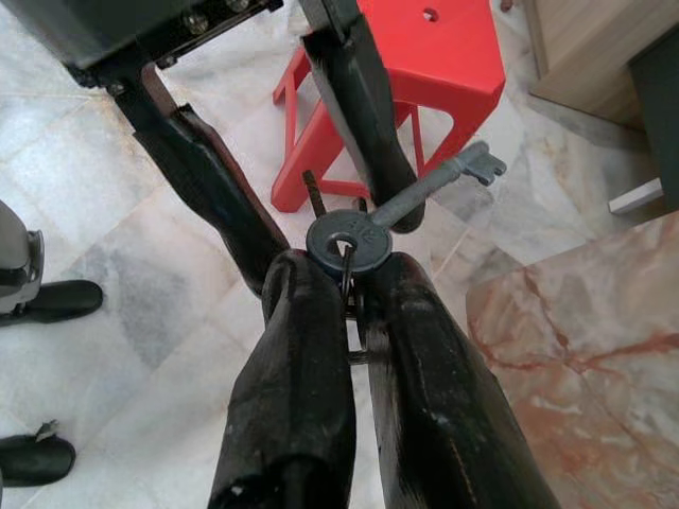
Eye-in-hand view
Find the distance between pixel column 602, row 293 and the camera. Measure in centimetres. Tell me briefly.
The camera is 52.0 cm from pixel column 602, row 293.

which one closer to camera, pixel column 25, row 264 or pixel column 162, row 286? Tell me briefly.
Going with pixel column 25, row 264.

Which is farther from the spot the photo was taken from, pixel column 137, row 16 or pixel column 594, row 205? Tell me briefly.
Looks like pixel column 594, row 205.

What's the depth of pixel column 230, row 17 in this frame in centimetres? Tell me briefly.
10.8 cm.

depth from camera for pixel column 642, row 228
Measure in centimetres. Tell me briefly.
Approximately 48.9 cm.

